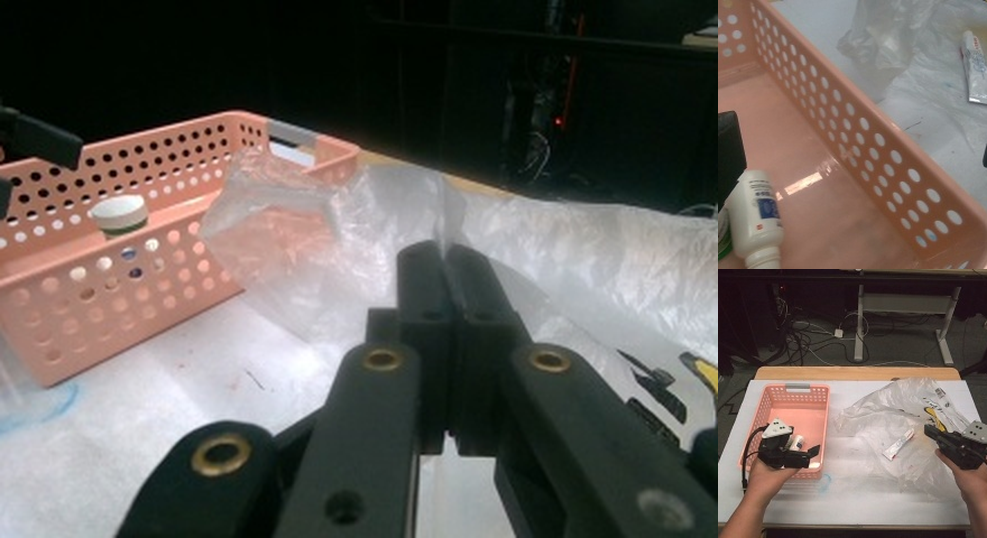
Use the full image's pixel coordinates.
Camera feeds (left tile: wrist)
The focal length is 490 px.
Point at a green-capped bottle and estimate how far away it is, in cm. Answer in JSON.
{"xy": [117, 214], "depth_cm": 39.2}
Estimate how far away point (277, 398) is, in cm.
29.1
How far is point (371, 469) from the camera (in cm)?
5.2
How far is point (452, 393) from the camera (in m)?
0.084
